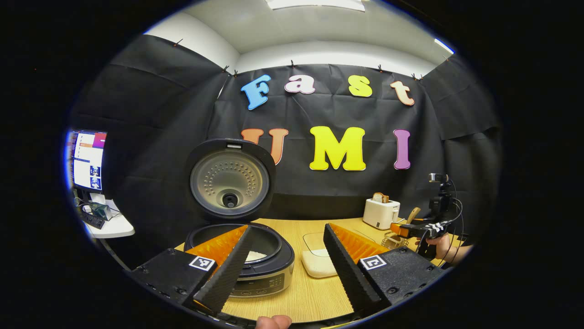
Query: Is point <269, 190> nearer the camera than point <382, 220> is? Answer yes or no.
Result: yes
Query: What's the distance from my viewpoint to the little white rice near <255, 255> (inches)?
Result: 12.4
Query: Nearer to camera: point <280, 99>, or point <385, 118>?
Result: point <385, 118>
Query: Guess how far point <348, 193> is from the lens. Measure in inches.
Result: 30.5
Query: How much distance separates the camera from point <275, 72> (inches)?
Result: 37.0
Query: I'd like the distance from the camera to point <265, 123>. Measure in inches.
Result: 35.3
Query: Give the 3D distance separating point <385, 118> and the little white rice near <255, 255>. Measure in inches.
Result: 40.4
Query: How far apart are point <348, 193> and point <280, 99> in real space, point to point (inches)?
Result: 32.0
